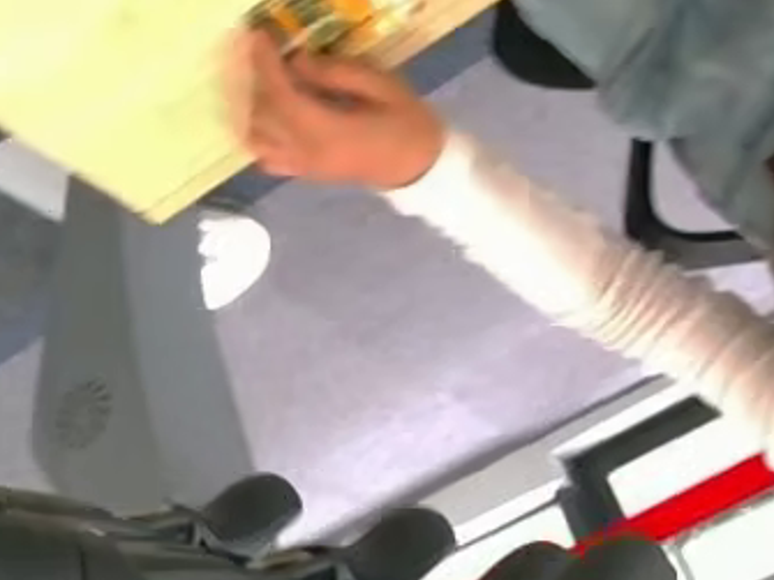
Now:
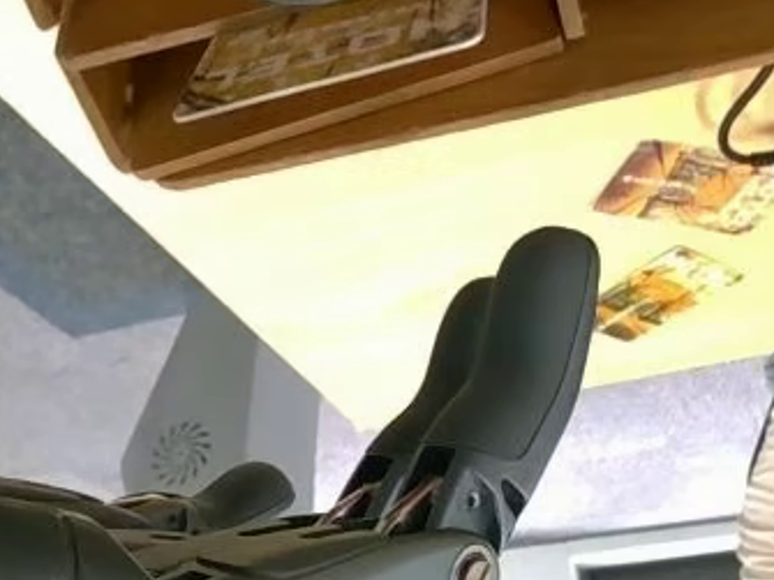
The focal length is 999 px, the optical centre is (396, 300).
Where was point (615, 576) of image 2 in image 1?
[598, 456]
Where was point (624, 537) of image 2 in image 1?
[591, 415]
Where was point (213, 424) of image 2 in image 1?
[107, 378]
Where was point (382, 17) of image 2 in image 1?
out of view
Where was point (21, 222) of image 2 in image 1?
out of view
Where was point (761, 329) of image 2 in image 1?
out of view
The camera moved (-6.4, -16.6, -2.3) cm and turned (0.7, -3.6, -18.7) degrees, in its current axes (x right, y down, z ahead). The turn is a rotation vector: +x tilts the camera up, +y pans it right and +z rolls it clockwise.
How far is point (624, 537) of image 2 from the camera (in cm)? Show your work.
Same point in image 1: (591, 415)
Lens distortion: small
Without the rotation = (591, 415) rotated by (-0.7, 3.6, 18.7) degrees = (606, 496)
Disparity in y = 496 - 537 = -41 px
Pixels from centre = 496 - 300 = 196 px
Depth = (focal length * move down - pixels from centre * move ahead) / disparity = (999 * (-16.6) - 196 * (-2.3)) / (-41) = (-16583.4 - (-450.8)) / (-41) = -16132.6 / (-41) = 393.5 cm
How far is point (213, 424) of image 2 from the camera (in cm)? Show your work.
Same point in image 1: (107, 378)
Lens distortion: small
Without the rotation = (107, 378) rotated by (-0.7, 3.6, 18.7) degrees = (161, 303)
Disparity in y = 303 - 424 = -121 px
Pixels from centre = 303 - 300 = 3 px
Depth = (focal length * move down - pixels from centre * move ahead) / disparity = (999 * (-16.6) - 3 * (-2.3)) / (-121) = (-16583.4 - (-6.9)) / (-121) = -16576.5 / (-121) = 137.0 cm
